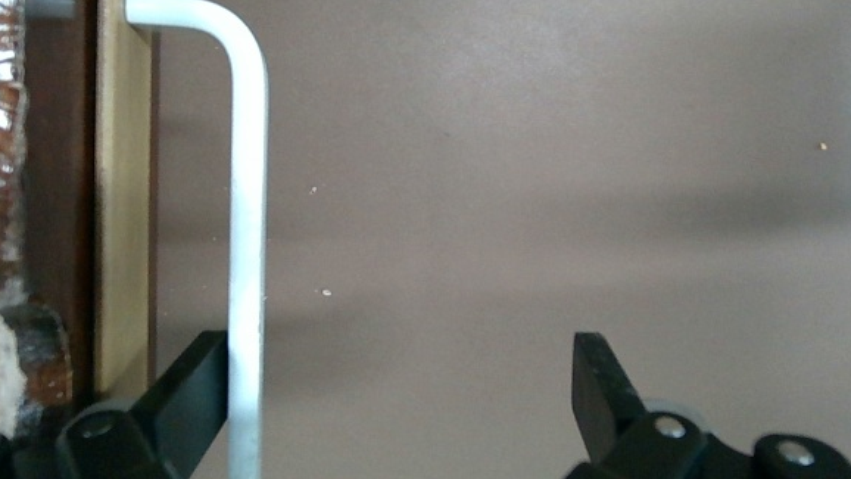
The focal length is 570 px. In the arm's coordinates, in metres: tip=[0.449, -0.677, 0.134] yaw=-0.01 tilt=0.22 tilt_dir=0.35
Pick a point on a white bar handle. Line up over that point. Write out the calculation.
White bar handle: at (147, 9)
Where the gripper would land: (369, 273)
Error right in the image ≈ -0.062 m
Error up in the image ≈ 0.098 m
Image right, in the arm's axes = (cos(yaw), sin(yaw)) = (cos(-0.01), sin(-0.01)) = (1.000, -0.010)
Image up, in the arm's axes = (-sin(yaw), cos(yaw)) = (0.010, 1.000)
Move = error right × image right + error up × image up = -0.062 × (1.000, -0.010) + 0.098 × (0.010, 1.000) = (-0.061, 0.099) m
New position = tip + move = (0.449, -0.677) + (-0.061, 0.099) = (0.388, -0.578) m
Length of the move = √((-0.061)² + 0.099²) = 0.116 m
Lined up to begin with (within 0.02 m)? 0.116 ≥ 0.02, so no
